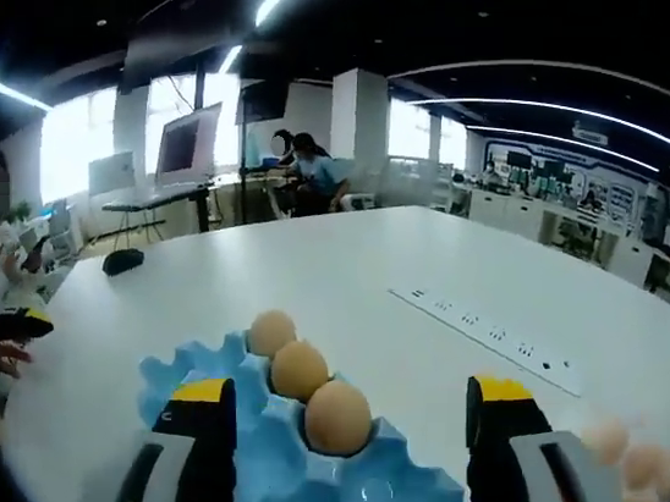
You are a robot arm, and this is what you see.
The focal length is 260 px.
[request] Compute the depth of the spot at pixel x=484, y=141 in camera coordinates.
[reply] 17.5 feet
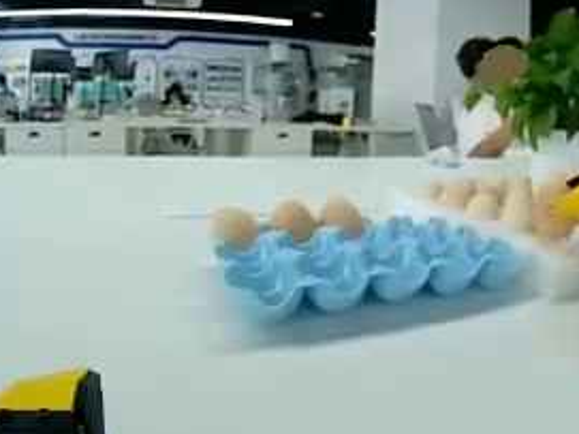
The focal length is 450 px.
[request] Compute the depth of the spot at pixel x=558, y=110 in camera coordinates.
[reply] 2.1 feet
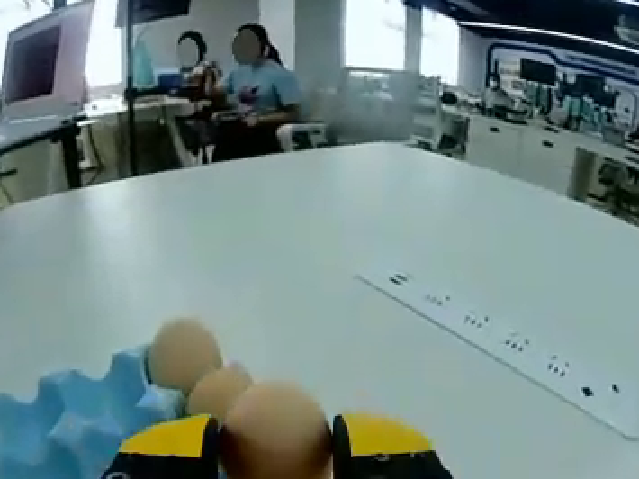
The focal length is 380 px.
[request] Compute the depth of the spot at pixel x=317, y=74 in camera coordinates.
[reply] 13.6 feet
